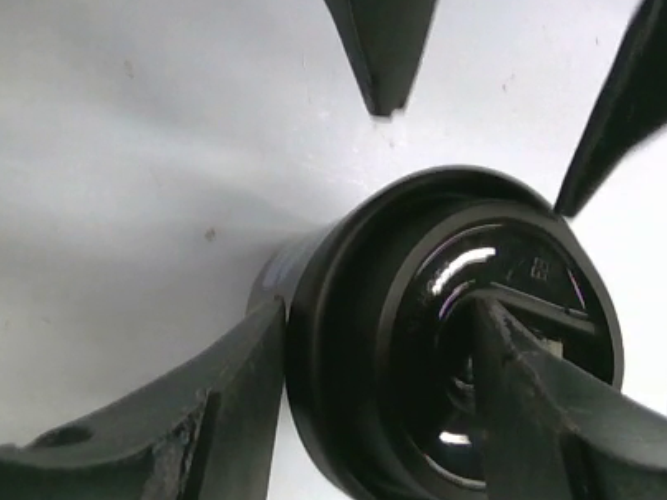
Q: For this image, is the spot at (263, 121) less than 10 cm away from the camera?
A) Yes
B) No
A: B) No
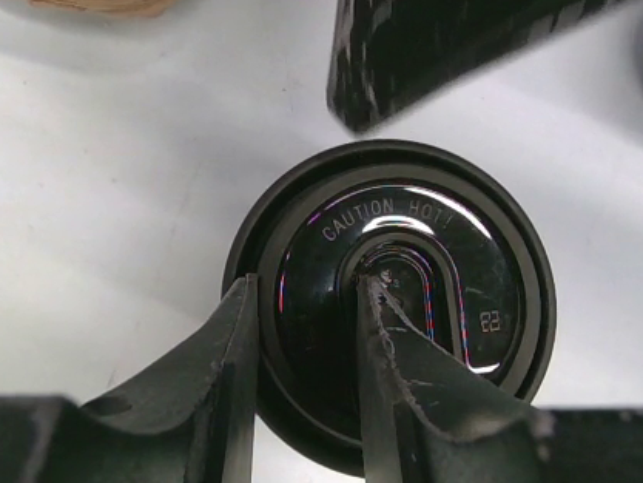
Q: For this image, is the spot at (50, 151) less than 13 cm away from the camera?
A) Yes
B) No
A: B) No
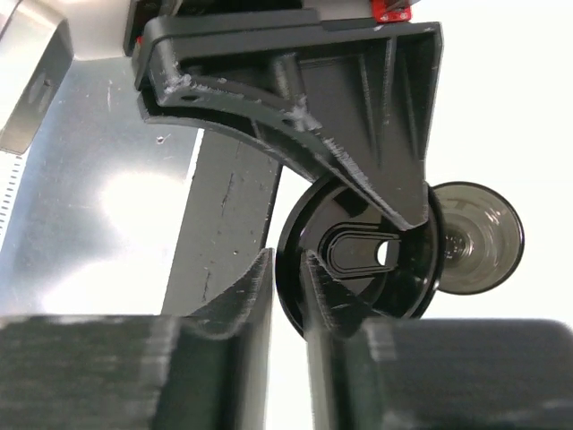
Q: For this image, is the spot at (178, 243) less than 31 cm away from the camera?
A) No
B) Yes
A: A) No
